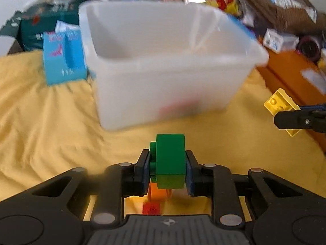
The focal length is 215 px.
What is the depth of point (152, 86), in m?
0.267
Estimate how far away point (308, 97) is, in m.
0.384
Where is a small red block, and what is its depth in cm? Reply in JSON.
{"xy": [151, 209], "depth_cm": 21.9}
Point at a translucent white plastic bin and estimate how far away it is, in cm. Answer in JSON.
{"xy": [167, 75], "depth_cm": 25.9}
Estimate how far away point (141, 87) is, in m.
0.263
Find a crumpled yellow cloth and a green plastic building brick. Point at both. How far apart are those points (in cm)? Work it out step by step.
Crumpled yellow cloth: pixel (31, 121), depth: about 28.6 cm
Green plastic building brick: pixel (170, 161), depth: about 13.1 cm
Difference across the image: about 21.3 cm
Depth difference = 28.6 - 13.1 = 15.5 cm
Distance = sqrt(difference across the image^2 + depth difference^2) = sqrt(21.3^2 + 15.5^2) = 26.3 cm
